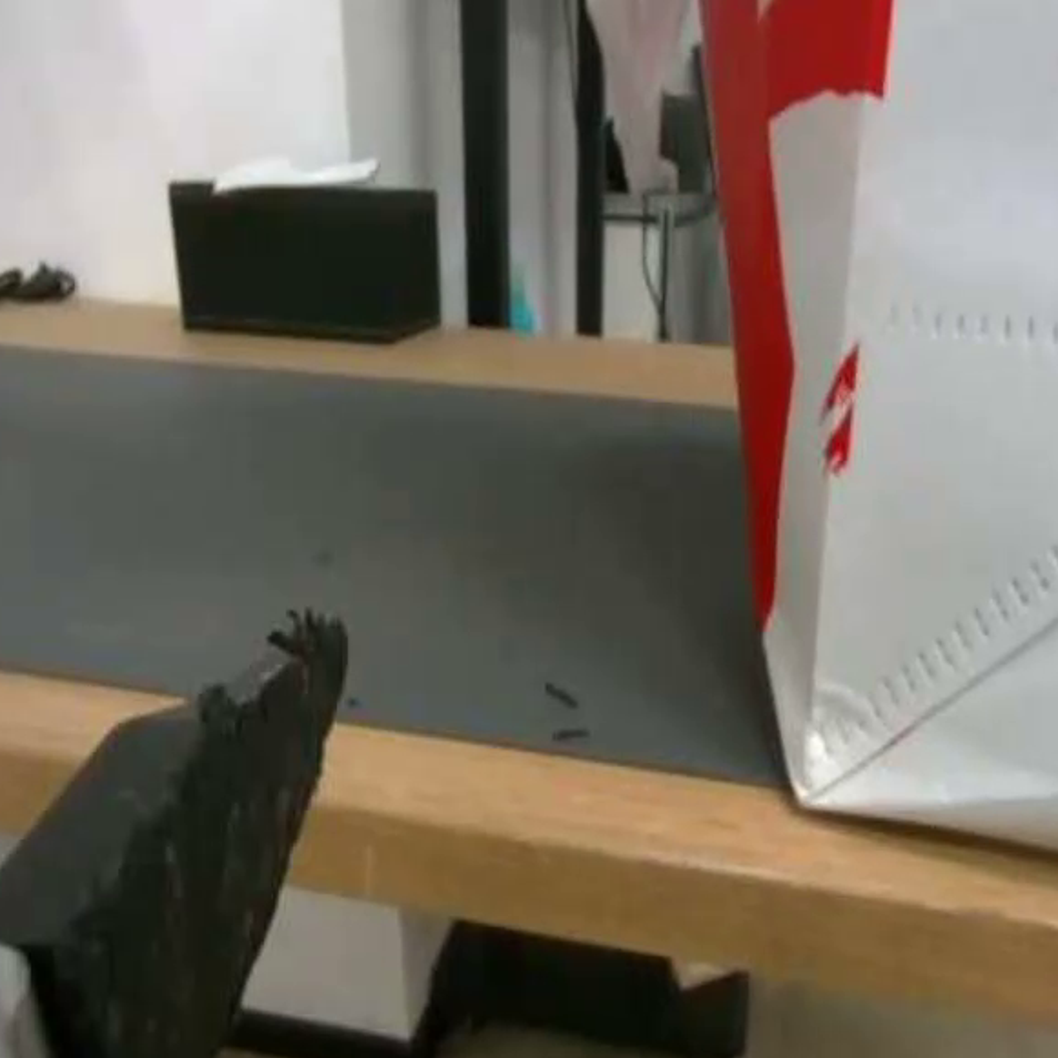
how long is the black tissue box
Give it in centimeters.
23.0 cm
